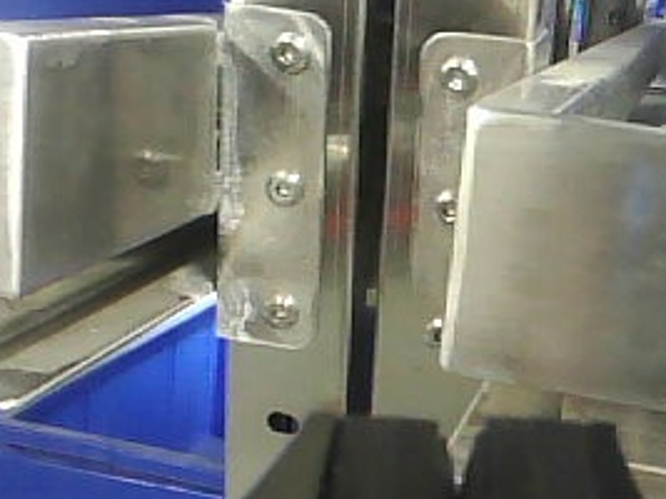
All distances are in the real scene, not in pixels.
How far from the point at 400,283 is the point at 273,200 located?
2.12 inches

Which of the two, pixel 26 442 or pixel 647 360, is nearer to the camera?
pixel 647 360

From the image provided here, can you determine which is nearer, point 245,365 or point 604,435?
point 604,435

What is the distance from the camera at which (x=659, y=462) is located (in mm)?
319

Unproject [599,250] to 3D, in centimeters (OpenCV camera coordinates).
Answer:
(6.3, 0.0, 28.7)

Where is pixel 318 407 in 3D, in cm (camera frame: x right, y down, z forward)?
(-0.6, 6.0, 46.4)

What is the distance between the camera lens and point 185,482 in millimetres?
963

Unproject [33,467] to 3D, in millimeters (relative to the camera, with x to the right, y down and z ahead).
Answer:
(-236, 173, 995)

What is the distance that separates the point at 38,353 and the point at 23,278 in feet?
0.16

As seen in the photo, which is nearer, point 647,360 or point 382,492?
point 382,492

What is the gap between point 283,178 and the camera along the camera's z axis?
0.43 m

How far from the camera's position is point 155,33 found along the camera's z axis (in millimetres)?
382

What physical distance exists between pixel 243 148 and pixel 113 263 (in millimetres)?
60

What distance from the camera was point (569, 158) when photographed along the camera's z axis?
0.28 m

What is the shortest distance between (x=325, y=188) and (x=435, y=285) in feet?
0.17

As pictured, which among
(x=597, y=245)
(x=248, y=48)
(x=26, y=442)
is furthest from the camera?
(x=26, y=442)

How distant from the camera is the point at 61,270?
34.0 cm

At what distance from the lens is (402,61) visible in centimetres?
41.1

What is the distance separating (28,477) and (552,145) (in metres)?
0.80

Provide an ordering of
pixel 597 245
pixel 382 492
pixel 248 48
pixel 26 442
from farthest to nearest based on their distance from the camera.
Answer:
pixel 26 442, pixel 248 48, pixel 597 245, pixel 382 492

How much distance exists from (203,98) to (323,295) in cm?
8.2

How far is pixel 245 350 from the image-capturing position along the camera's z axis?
0.46 m

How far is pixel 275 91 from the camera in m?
0.42
